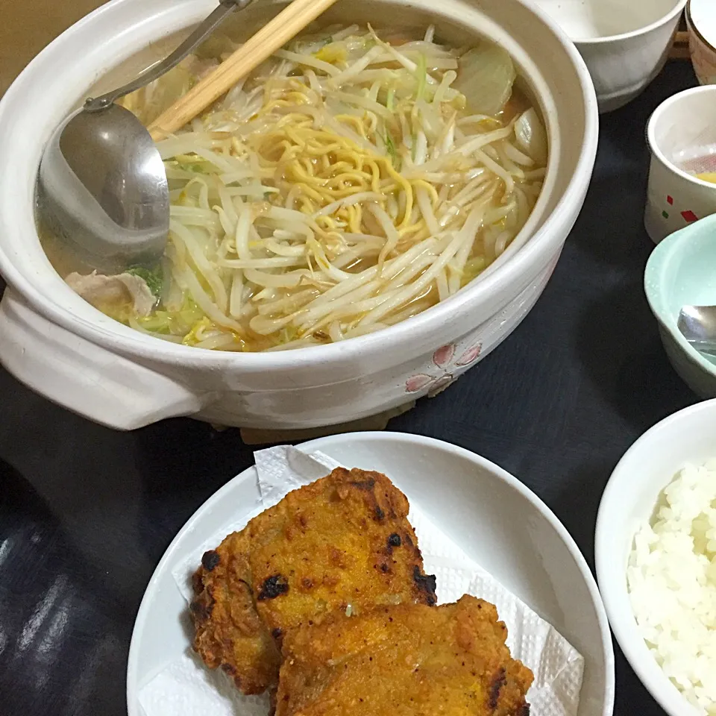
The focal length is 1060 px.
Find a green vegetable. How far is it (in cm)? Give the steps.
Pixel: (485, 78)
Opposite edges: (485, 41), (486, 114)
Apparent span = √((486 - 485)² + (114 - 41)²) = 73 px
True span ≈ 3.6 cm
Distance from the camera = focal length × true span / apparent span = 1060 × 3.6 / 73 = 52.3 cm
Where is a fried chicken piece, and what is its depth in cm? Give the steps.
Pixel: (305, 570)
Opposite edges: (195, 642), (406, 506)
Apparent span = √((406 - 195)² + (642 - 506)²) = 251 px
True span ≈ 10.3 cm
Distance from the camera = focal length × true span / apparent span = 1060 × 10.3 / 251 = 43.5 cm
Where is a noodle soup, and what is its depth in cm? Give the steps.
Pixel: (330, 192)
Opposite edges: (84, 297), (528, 103)
Apparent span = √((528 - 84)² + (297 - 103)²) = 485 px
True span ≈ 23.2 cm
Distance from the camera = focal length × true span / apparent span = 1060 × 23.2 / 485 = 50.7 cm
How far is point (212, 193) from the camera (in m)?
0.51
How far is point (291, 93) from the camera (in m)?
0.54
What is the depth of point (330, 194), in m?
0.50
